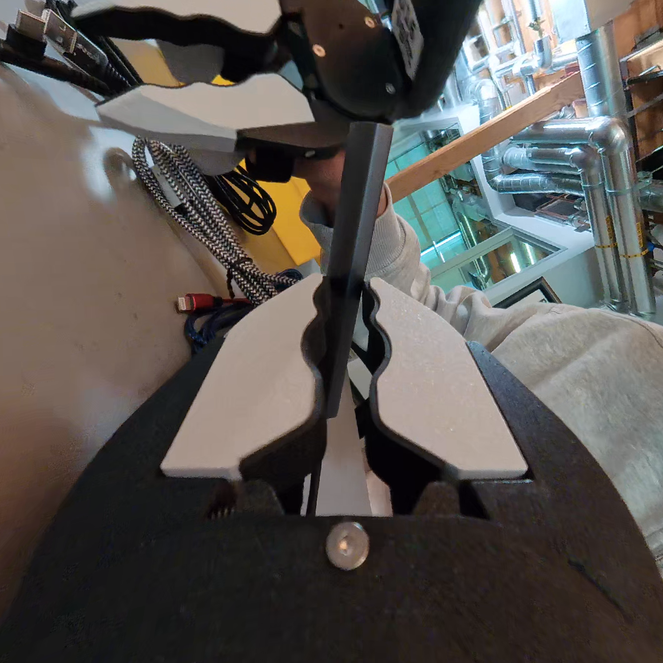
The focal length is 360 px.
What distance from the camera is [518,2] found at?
3.221 metres

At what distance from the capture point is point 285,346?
0.093 m

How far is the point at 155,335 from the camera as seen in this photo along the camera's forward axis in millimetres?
148

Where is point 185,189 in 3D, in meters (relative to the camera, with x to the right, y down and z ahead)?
(-0.076, -0.075, 0.188)

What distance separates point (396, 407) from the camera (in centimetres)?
7.6

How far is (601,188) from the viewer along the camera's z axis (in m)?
2.419

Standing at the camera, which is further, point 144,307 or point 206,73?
point 206,73

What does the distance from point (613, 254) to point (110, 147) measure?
347.3 centimetres

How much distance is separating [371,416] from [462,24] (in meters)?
0.179

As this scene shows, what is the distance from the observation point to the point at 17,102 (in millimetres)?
138

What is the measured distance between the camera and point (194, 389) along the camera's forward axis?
83mm

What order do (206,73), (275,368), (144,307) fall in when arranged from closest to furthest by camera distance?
(275,368), (144,307), (206,73)

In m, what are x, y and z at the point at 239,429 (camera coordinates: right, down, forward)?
(-0.018, 0.019, 0.074)

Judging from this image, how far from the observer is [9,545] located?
8.0 cm

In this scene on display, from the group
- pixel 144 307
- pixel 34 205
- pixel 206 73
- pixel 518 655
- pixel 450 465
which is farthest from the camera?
pixel 206 73

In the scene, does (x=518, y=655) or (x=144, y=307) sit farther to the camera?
(x=144, y=307)

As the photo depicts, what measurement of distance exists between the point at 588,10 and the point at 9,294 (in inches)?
120.15

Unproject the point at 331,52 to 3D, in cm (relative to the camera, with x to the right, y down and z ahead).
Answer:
(0.1, -14.5, 17.4)

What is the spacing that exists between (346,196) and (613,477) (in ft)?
1.051

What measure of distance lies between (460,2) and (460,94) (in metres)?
5.456

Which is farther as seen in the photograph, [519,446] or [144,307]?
[144,307]

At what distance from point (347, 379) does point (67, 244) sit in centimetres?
32.3

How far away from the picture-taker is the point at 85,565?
0.187 ft
